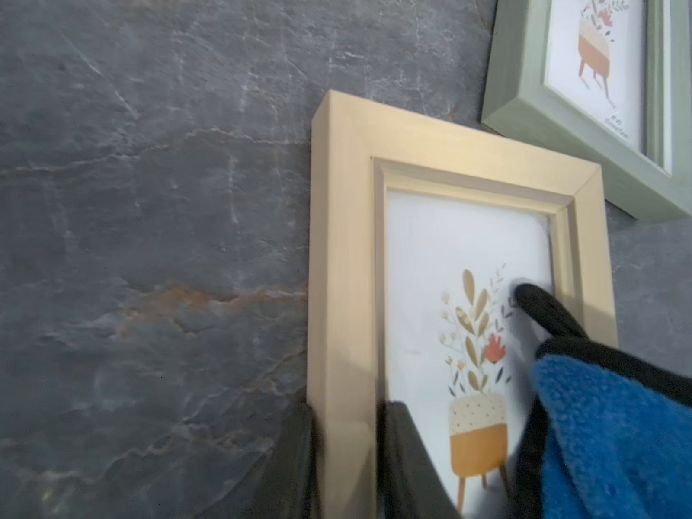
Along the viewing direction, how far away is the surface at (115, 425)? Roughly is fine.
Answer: Close to 80 millimetres.
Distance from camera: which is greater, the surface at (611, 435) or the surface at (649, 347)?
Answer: The surface at (649, 347), I'd say.
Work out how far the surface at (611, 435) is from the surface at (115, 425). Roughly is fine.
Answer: Best guess: 147 millimetres.
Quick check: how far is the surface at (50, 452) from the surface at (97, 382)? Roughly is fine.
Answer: I get 18 millimetres.
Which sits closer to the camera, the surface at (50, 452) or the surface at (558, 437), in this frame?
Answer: The surface at (50, 452) is nearer.
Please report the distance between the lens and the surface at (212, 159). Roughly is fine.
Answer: It's about 96 millimetres away.
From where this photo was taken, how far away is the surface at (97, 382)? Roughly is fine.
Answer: 80 millimetres.
